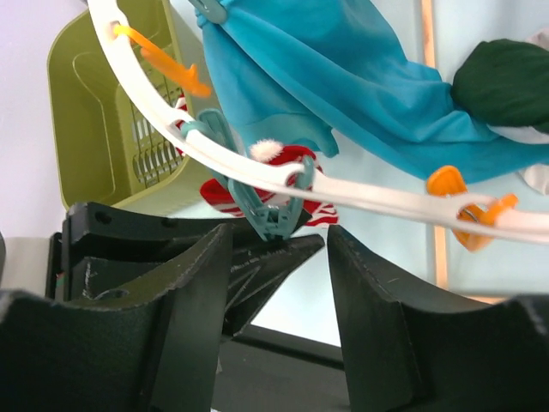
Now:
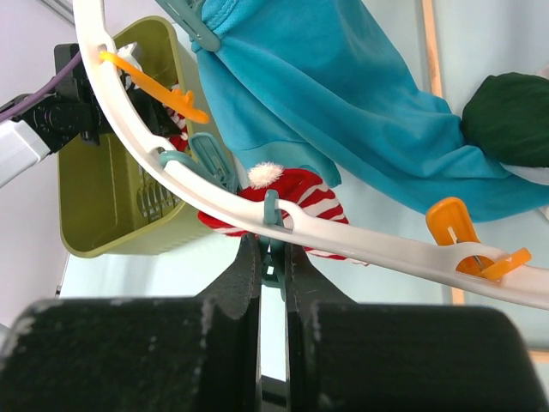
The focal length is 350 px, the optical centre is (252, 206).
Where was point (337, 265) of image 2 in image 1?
hidden
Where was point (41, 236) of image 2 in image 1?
[37, 202]
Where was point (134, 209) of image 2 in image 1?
[130, 175]
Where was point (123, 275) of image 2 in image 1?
hidden
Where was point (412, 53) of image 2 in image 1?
[406, 20]
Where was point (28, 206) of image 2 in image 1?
[23, 172]
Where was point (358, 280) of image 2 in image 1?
hidden
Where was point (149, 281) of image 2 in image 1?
hidden
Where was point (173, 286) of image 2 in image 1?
hidden
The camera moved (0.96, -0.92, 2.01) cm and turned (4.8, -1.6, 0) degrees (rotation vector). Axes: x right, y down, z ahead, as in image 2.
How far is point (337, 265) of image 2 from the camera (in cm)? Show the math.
Same point in image 1: hidden, so can't triangulate
Depth ≈ 52.3 cm
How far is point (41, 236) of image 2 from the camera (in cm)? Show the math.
Same point in image 1: (37, 202)
Lens distortion: too large to triangulate
Depth ≈ 79.8 cm
